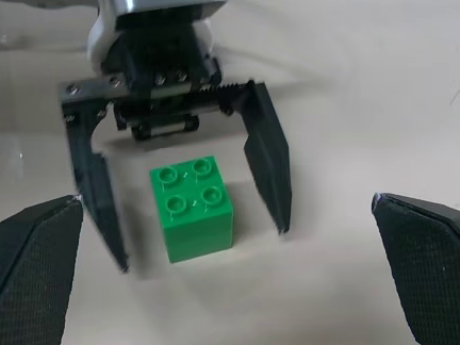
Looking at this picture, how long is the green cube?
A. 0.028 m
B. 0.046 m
B
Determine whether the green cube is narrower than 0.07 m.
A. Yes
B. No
A
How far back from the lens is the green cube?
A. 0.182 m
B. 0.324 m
A
